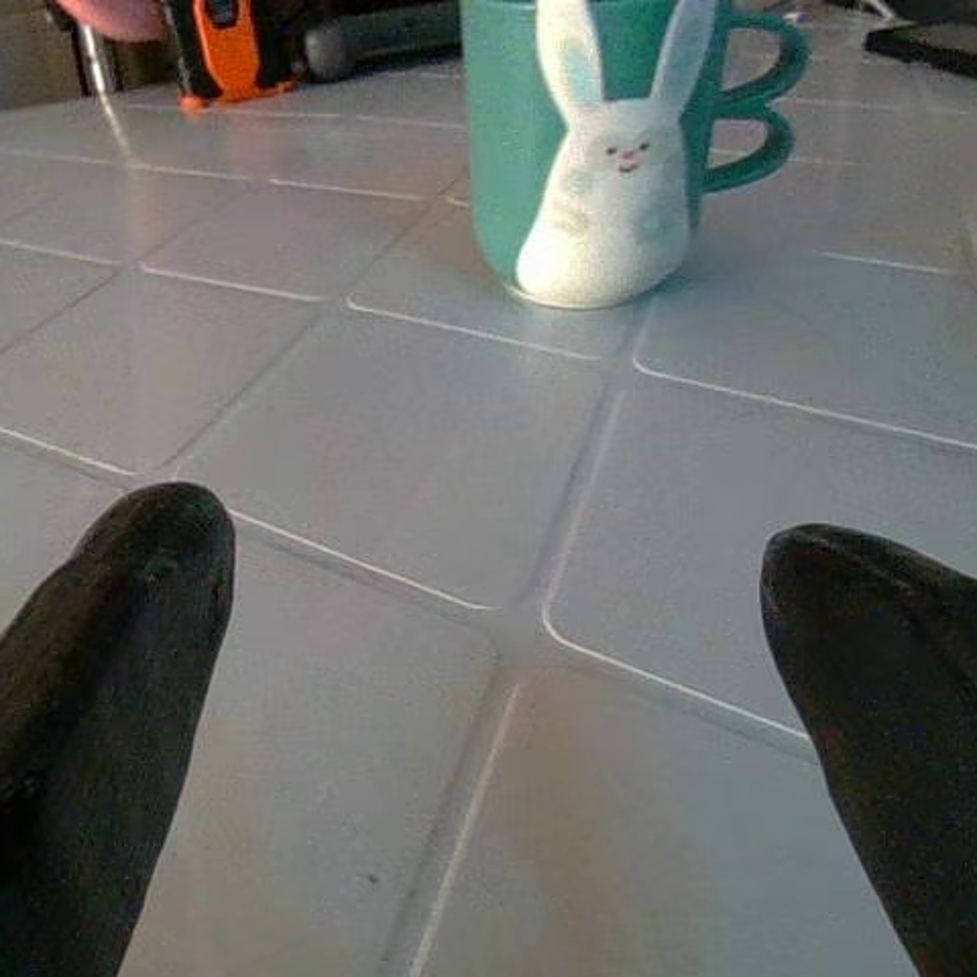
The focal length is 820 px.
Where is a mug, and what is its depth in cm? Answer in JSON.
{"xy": [611, 143], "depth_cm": 22.5}
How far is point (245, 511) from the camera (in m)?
0.205
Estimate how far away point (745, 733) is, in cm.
14.6
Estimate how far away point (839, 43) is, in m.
0.547
